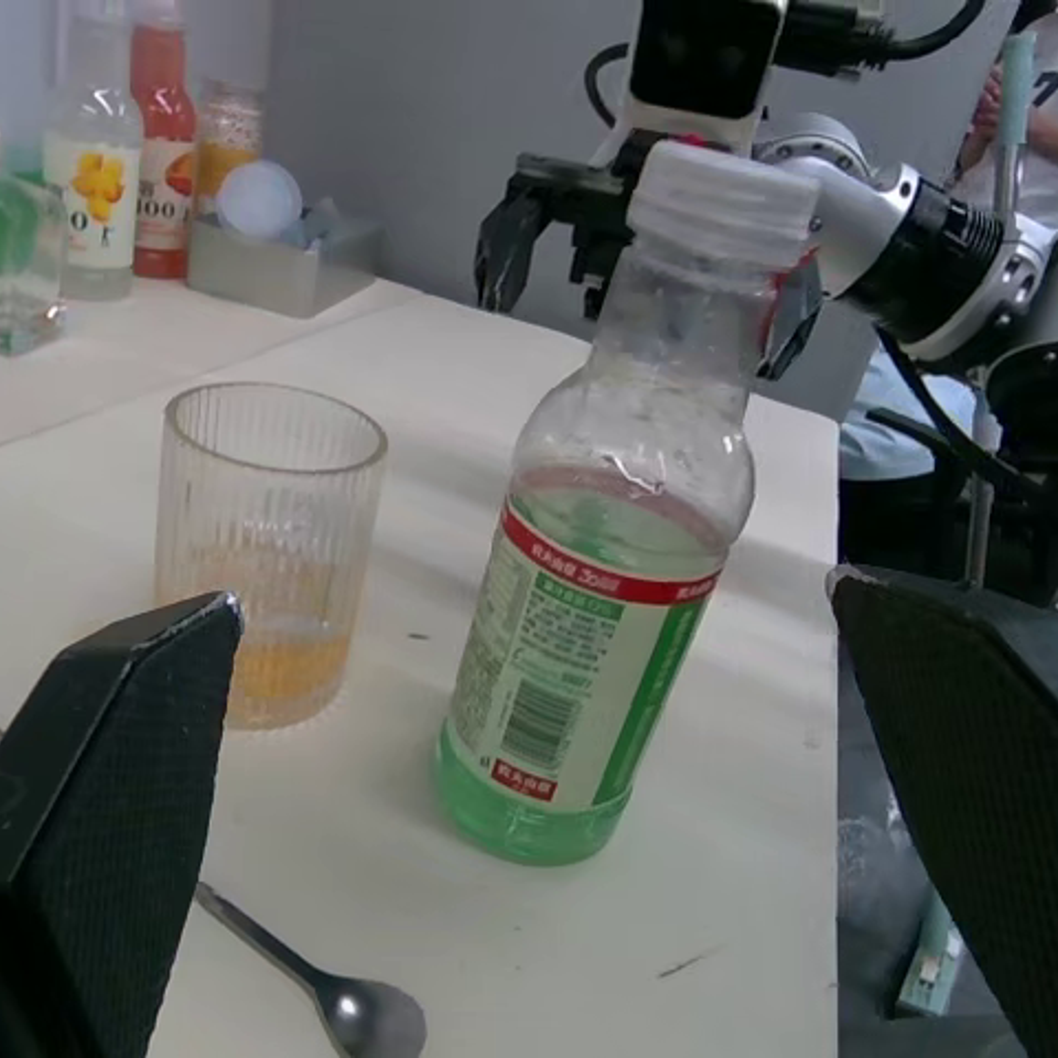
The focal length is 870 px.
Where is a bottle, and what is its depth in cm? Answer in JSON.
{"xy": [629, 494], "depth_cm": 20.6}
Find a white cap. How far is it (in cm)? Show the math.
Location: (717, 203)
Opposite edges: (640, 183), (808, 228)
Size in pixels = sqrt((808 - 640)^2 + (228 - 183)^2) = 174 px
Real size ≈ 3.8 cm
Depth = focal length * real size / size in pixels = 870 * 3.8 / 174 = 19.0 cm
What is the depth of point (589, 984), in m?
0.222
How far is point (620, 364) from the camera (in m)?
0.211
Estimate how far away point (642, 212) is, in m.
0.197
